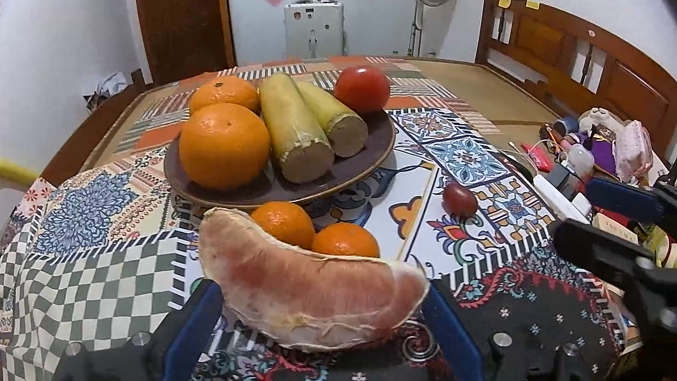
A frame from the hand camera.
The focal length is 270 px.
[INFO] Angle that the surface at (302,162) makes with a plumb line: 1°
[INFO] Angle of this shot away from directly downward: 51°
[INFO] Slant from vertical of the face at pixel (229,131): 56°
